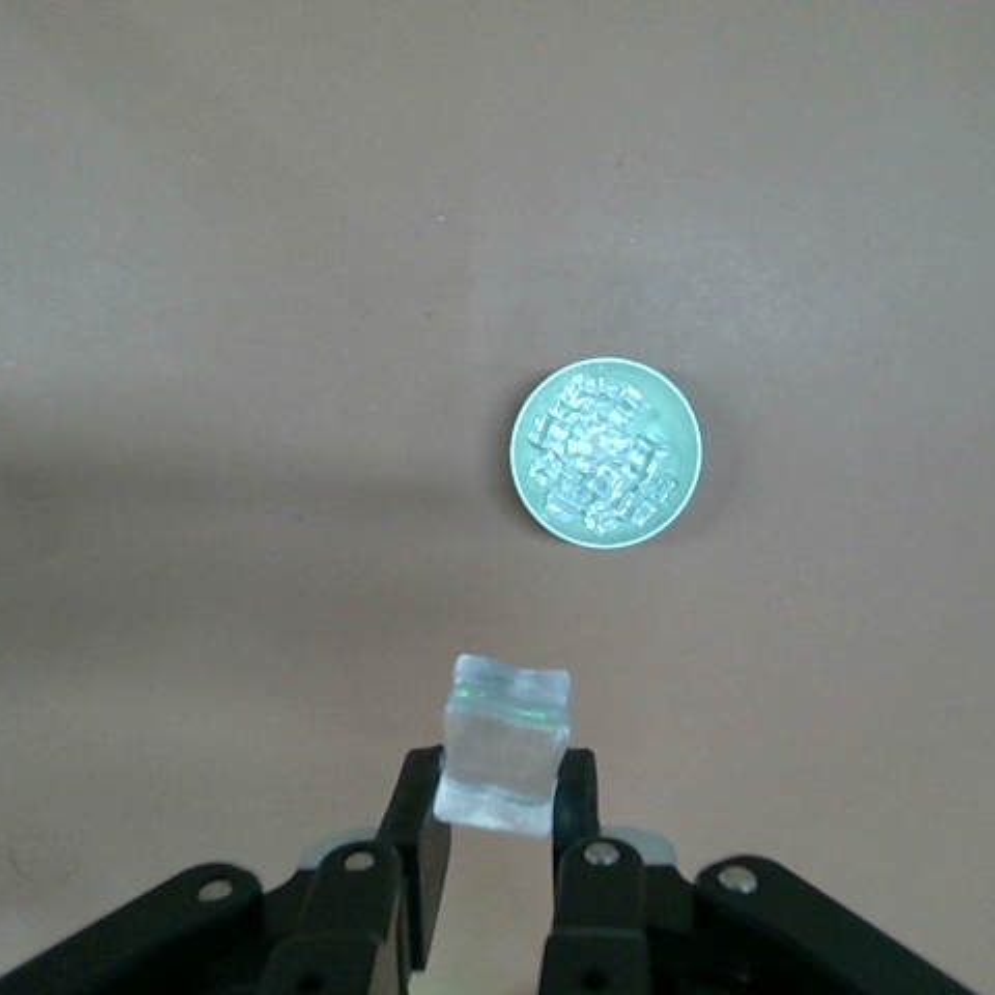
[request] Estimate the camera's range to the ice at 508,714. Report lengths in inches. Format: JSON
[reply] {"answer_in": 6.2}
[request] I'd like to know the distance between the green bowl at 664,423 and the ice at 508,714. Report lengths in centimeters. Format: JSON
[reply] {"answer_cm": 45.6}
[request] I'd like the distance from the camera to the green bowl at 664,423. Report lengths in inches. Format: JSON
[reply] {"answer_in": 23.3}
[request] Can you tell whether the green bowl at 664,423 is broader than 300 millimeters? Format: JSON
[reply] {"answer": false}
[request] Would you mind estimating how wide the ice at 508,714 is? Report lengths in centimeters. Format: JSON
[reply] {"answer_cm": 2.3}
